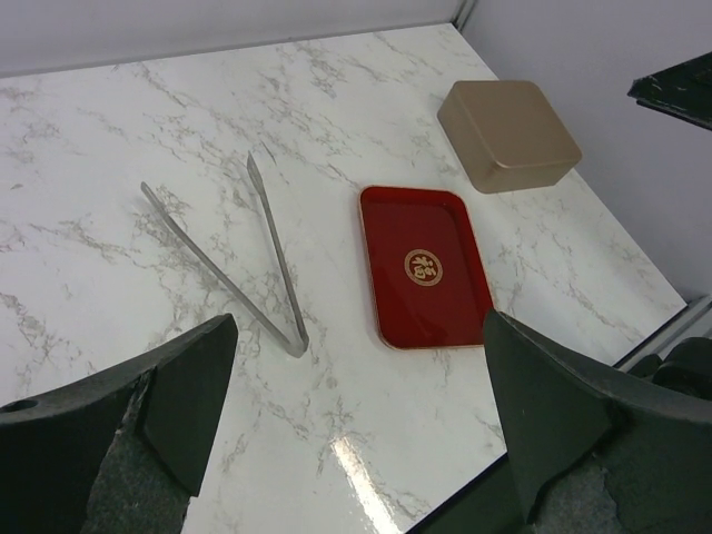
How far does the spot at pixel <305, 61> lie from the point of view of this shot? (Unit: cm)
72.6 cm
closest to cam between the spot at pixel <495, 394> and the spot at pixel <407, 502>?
the spot at pixel <495, 394>
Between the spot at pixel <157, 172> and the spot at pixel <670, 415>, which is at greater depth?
the spot at pixel <157, 172>
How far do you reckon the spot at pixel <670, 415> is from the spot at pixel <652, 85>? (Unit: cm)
35.8 cm
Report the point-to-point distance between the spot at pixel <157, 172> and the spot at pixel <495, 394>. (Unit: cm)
53.7 cm
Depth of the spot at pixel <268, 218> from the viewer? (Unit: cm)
56.1 cm
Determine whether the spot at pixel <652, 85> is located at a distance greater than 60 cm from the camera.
no
